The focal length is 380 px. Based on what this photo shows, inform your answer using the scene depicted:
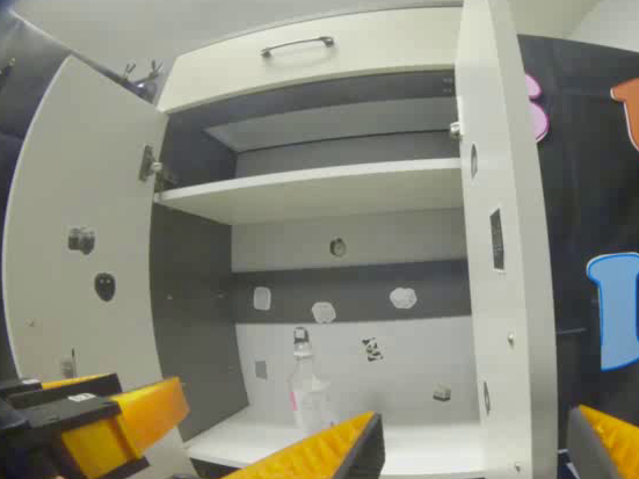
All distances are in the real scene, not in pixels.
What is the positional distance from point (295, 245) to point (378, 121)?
32.5 centimetres

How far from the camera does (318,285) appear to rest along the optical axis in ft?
2.487

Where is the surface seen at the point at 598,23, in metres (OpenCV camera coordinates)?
(1.344, -1.450, 1.312)

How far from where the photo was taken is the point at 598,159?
66.4 cm

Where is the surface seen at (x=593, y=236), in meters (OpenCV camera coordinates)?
(0.590, -0.017, 0.652)

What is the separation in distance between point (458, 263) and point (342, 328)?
277 millimetres

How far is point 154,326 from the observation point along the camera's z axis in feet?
1.772

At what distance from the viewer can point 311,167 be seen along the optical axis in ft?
2.568

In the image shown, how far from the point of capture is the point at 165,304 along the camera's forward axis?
57.7 cm

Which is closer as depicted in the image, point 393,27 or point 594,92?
point 393,27

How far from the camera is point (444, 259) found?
0.698m

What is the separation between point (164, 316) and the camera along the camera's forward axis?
569 mm

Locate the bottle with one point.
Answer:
[305, 392]

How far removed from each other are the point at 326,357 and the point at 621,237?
72.6 centimetres

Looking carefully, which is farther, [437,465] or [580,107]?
[580,107]

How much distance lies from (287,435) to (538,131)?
3.018 feet

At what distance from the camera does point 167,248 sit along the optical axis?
603 millimetres

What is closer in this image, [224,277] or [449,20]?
[449,20]
